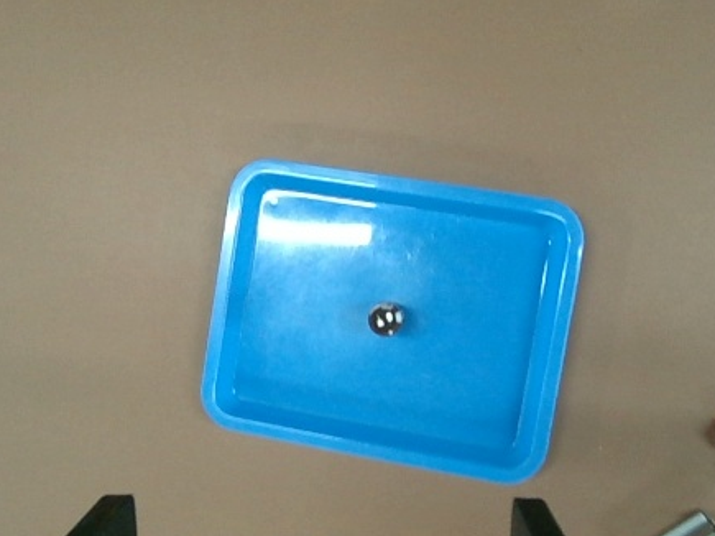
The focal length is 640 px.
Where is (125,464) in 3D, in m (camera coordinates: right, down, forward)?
(-0.242, 0.205, 0.657)

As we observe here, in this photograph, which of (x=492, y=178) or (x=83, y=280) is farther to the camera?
(x=83, y=280)

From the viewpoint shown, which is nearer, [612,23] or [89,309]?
[612,23]

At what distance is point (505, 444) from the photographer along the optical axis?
1.999 ft

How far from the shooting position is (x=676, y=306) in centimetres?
59.1

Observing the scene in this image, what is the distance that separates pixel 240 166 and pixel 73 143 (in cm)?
18.2

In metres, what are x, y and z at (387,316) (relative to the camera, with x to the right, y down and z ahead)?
(0.027, 0.044, 0.575)

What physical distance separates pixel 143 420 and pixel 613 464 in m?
0.471

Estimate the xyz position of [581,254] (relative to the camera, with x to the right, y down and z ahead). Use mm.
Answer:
(203, -12, 576)

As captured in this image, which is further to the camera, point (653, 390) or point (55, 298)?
point (55, 298)

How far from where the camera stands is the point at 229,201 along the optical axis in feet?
2.048

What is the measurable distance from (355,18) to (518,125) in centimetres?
19.0

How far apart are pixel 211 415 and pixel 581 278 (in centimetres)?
38.2

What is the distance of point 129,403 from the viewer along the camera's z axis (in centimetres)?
65.8

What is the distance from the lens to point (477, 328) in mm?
614

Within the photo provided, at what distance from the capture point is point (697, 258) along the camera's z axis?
590 millimetres

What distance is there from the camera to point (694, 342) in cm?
58.9

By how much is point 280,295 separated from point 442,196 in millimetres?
188

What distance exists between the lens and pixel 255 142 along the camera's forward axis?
0.643 m

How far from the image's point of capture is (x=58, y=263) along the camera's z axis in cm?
66.8

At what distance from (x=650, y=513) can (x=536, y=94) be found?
41.4 centimetres
